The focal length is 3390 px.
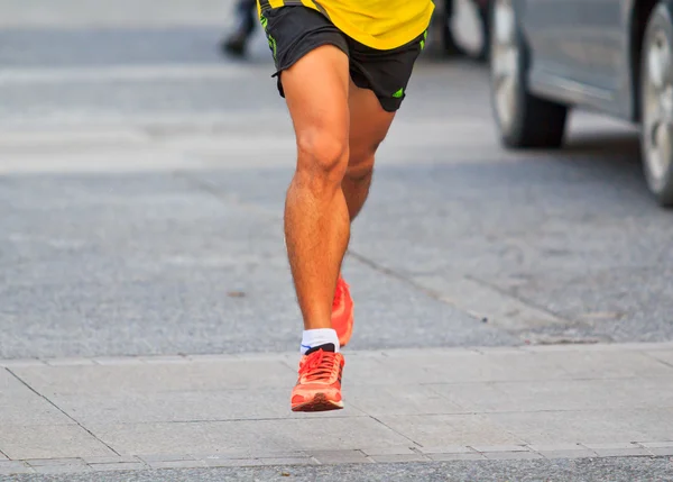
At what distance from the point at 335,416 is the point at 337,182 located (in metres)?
0.65

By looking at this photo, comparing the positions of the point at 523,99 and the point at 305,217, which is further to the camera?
the point at 523,99

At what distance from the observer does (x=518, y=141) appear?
21547 mm

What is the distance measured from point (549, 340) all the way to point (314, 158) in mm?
2449

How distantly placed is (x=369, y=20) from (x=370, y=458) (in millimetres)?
1552

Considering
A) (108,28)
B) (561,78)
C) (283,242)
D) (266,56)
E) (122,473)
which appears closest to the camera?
(122,473)

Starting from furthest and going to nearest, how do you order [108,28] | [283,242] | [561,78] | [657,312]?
[108,28], [561,78], [283,242], [657,312]

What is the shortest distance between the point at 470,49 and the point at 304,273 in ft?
96.2

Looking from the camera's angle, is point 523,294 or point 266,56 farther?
point 266,56

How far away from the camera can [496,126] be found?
23.5 meters

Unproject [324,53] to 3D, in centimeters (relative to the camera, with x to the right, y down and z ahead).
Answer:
(-3, -50, 902)

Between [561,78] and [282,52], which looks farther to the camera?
[561,78]

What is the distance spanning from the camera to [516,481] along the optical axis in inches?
311

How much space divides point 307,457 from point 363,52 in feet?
5.12

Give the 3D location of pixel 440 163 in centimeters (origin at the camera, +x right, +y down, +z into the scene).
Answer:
(63, -47, 2048)

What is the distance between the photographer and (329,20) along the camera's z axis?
913 cm

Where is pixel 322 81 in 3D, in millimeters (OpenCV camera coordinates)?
(-37, -420, 8937)

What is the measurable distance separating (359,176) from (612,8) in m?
7.00

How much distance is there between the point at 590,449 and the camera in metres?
8.45

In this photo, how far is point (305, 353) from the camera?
8.80m

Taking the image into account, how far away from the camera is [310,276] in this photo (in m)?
8.88

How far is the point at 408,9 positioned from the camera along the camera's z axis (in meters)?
9.62

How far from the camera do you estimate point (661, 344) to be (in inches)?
428
